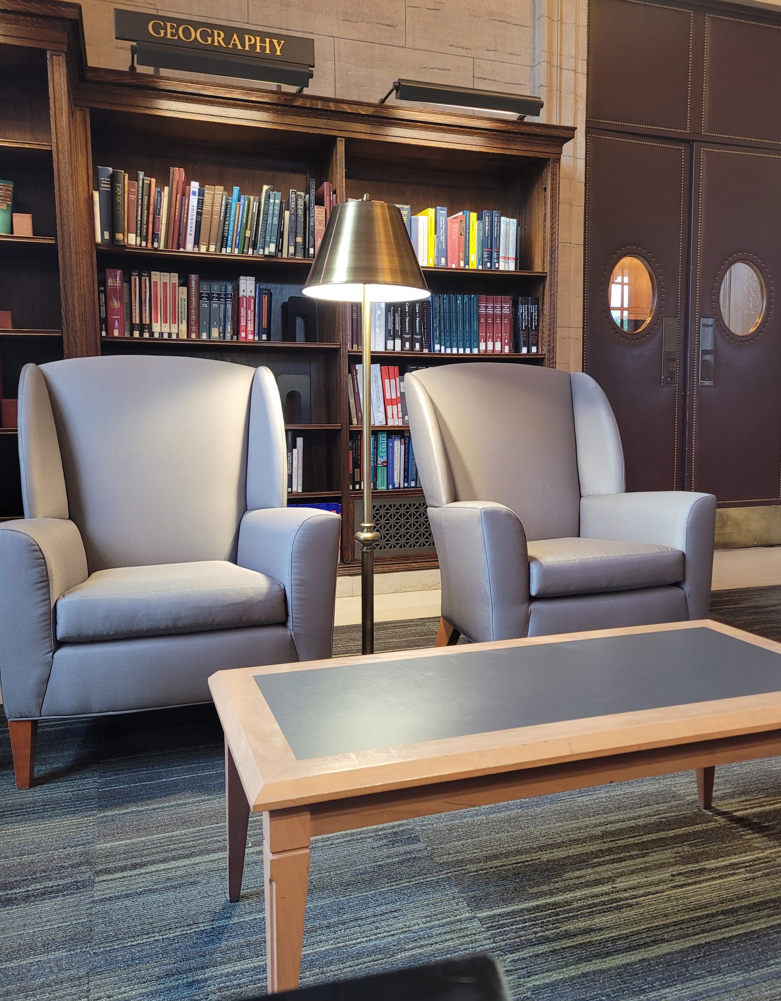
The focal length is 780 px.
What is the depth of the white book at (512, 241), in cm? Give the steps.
Edge pixels: (513, 218), (512, 270)
True size ~ 25.8 cm
Size in pixels = sqrt((513 - 512)**2 + (270 - 218)**2) = 52 px
Distance = focal length * true size / size in pixels = 780 * 25.8 / 52 = 387.0 cm
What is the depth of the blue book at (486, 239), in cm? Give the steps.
Edge pixels: (486, 210), (486, 269)
True size ~ 28.6 cm
Size in pixels = 269 - 210 = 59 px
Distance = focal length * true size / size in pixels = 780 * 28.6 / 59 = 378.1 cm
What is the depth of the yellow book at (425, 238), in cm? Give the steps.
Edge pixels: (425, 209), (427, 265)
True size ~ 26.8 cm
Size in pixels = sqrt((427 - 425)**2 + (265 - 209)**2) = 56 px
Distance = focal length * true size / size in pixels = 780 * 26.8 / 56 = 373.3 cm
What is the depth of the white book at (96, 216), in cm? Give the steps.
Edge pixels: (95, 190), (97, 243)
True size ~ 21.4 cm
Size in pixels = sqrt((97 - 95)**2 + (243 - 190)**2) = 53 px
Distance = focal length * true size / size in pixels = 780 * 21.4 / 53 = 314.9 cm
